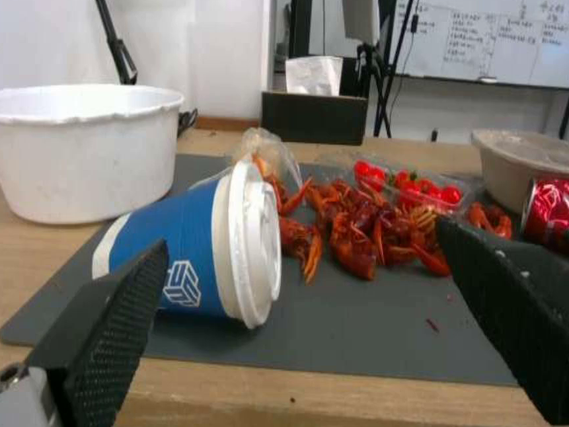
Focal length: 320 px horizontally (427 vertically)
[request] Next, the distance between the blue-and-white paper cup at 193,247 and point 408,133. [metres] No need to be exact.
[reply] Approximately 2.86 metres.
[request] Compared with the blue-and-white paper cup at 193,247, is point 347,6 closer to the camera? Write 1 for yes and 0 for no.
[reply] 0
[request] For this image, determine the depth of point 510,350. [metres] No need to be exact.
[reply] Approximately 0.09 metres.
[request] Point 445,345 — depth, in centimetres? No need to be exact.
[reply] Approximately 24 centimetres.
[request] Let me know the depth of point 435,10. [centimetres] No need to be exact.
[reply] Approximately 229 centimetres.
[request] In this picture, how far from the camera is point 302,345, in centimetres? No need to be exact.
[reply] Approximately 22 centimetres.
